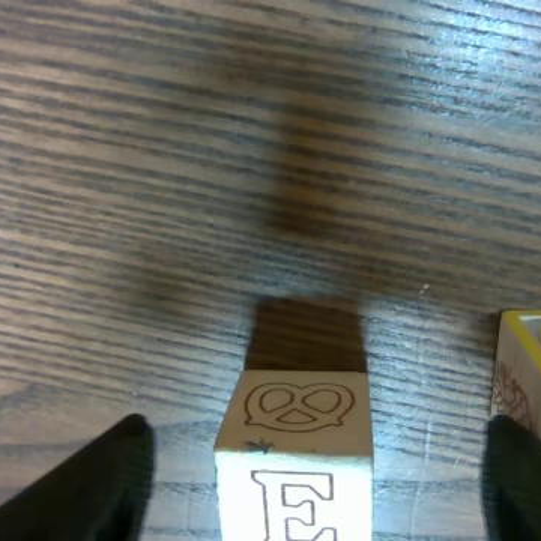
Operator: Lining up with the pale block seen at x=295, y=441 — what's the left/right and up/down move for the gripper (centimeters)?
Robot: left: 0.2; up: 0.3
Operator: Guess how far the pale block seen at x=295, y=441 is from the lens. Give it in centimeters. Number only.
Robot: 9.2
